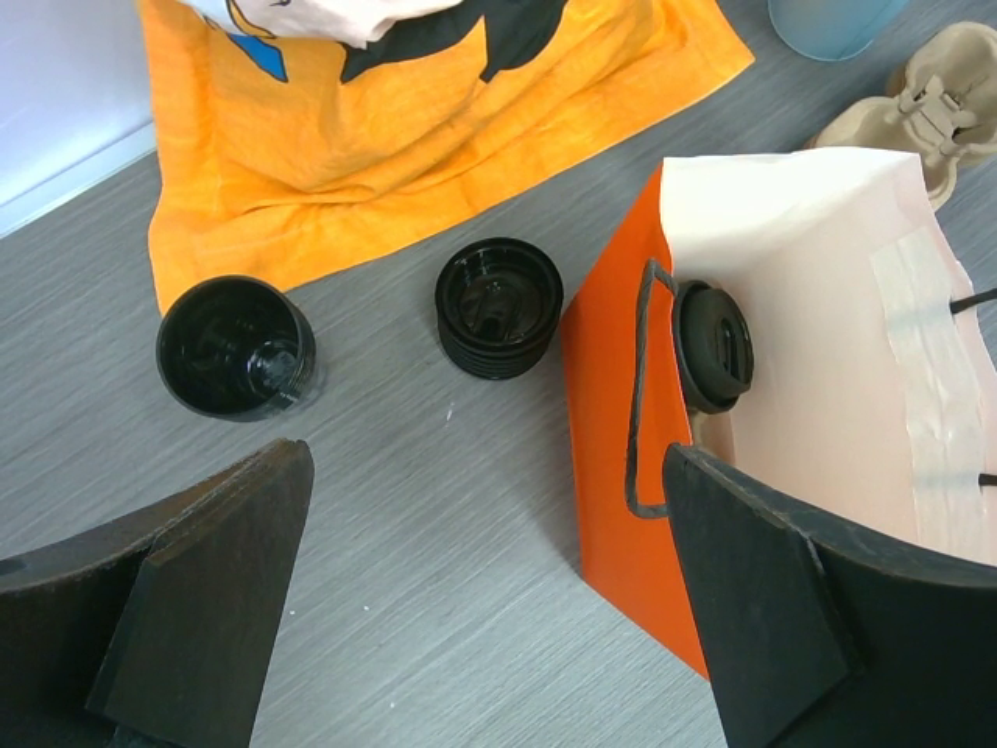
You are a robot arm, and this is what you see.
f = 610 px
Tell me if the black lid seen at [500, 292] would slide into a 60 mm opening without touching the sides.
no
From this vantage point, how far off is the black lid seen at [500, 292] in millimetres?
It's roughly 448 mm from the lens.
